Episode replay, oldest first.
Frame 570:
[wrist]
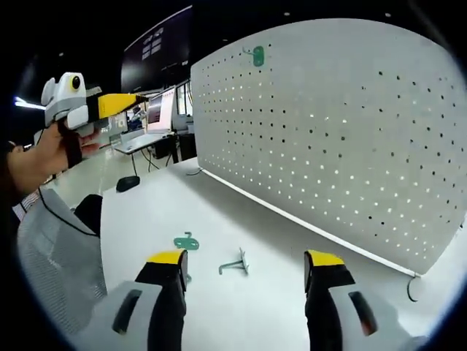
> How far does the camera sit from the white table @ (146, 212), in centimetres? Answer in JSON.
{"answer_cm": 32.2}
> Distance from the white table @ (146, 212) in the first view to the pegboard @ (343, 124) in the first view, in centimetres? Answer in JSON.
{"answer_cm": 43.6}
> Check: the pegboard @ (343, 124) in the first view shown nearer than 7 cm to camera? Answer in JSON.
{"answer": false}
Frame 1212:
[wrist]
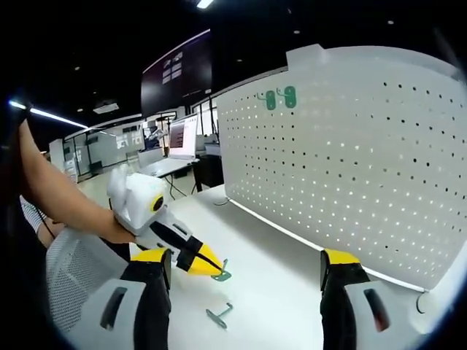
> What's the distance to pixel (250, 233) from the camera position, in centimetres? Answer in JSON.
{"answer_cm": 38.3}
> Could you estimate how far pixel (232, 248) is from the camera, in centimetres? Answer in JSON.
{"answer_cm": 33.4}
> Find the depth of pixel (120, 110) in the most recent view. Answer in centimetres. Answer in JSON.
{"answer_cm": 382.5}
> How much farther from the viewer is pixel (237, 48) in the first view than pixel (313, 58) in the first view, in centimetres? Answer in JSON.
{"answer_cm": 8.4}
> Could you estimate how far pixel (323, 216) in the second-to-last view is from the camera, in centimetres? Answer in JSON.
{"answer_cm": 24.1}
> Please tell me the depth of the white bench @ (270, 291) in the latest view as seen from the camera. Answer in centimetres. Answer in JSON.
{"answer_cm": 21.3}
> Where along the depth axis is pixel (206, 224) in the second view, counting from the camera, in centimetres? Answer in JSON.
{"answer_cm": 43.0}
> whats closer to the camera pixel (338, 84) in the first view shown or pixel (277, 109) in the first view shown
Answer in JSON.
{"answer": "pixel (338, 84) in the first view shown"}
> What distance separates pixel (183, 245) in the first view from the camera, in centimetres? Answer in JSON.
{"answer_cm": 23.1}
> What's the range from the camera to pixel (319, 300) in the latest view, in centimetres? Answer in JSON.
{"answer_cm": 17.4}
